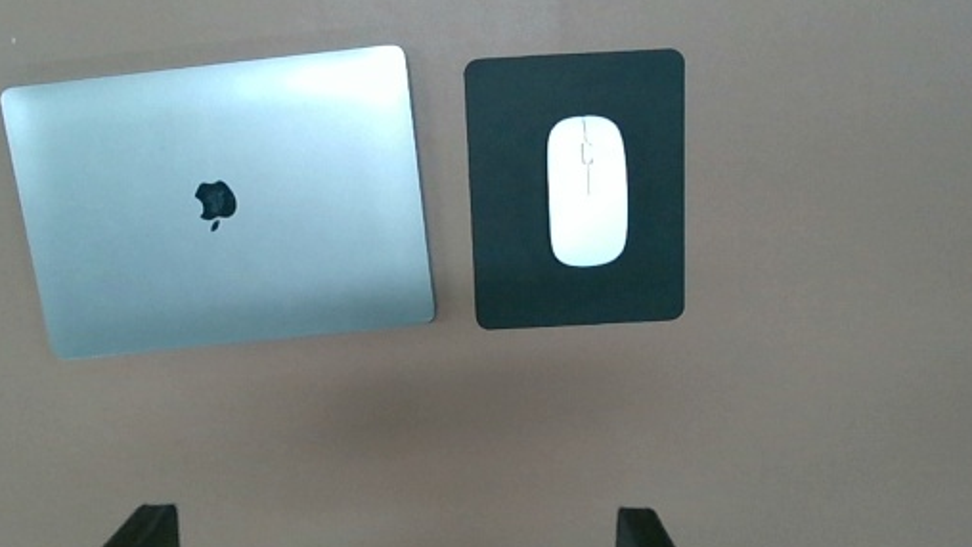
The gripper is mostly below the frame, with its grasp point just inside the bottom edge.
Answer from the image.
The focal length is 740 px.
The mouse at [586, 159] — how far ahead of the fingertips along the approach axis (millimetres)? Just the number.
405
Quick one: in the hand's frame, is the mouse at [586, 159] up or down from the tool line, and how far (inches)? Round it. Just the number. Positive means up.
4
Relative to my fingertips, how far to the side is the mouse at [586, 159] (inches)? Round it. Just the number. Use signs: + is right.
5
